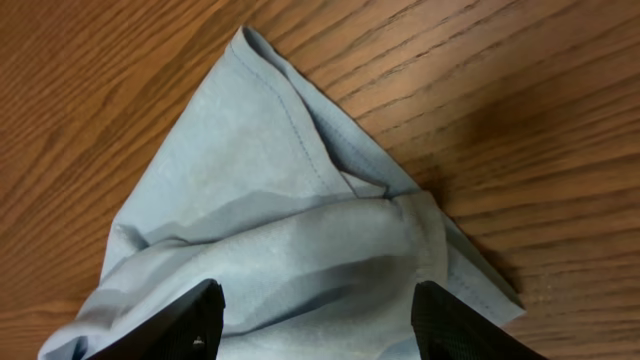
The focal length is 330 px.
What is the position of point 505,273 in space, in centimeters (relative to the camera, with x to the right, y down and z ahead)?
(8.2, 4.1, 14.0)

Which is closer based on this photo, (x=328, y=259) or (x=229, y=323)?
(x=328, y=259)

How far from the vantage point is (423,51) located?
129mm

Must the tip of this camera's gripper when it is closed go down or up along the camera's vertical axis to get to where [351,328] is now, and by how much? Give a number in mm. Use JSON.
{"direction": "down", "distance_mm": 32}

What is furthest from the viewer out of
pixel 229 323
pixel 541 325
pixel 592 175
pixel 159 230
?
pixel 159 230

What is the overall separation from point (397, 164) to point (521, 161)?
48 mm

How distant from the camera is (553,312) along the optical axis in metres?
0.137

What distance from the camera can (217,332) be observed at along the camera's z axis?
9.2cm

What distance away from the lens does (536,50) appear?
0.379 feet

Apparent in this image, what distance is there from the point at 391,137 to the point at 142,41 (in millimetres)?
146

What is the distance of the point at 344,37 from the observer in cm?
13.9

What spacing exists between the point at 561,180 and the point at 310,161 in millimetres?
100

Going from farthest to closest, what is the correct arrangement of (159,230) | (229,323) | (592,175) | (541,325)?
(159,230)
(229,323)
(541,325)
(592,175)

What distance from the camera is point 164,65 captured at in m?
0.177

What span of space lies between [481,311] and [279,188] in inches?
4.12

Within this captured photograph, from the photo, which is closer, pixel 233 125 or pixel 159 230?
pixel 233 125

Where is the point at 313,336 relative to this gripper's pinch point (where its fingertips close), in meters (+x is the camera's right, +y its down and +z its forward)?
(-0.001, 0.038, 0.054)

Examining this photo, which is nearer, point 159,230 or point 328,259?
point 328,259

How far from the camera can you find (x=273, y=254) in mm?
155

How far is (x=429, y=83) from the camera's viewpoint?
131mm

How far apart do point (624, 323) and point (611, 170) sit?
6.4cm

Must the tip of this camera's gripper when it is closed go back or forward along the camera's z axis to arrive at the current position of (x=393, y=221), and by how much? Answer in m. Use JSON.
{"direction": "forward", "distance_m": 0.040}

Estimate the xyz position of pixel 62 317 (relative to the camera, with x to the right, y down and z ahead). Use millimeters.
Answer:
(-231, 126, 292)

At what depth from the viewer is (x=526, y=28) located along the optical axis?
0.115m

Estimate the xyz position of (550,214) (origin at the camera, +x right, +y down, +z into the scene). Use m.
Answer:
(0.093, 0.014, 0.128)

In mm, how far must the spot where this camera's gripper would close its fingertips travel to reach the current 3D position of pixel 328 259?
54

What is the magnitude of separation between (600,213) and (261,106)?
0.481 ft
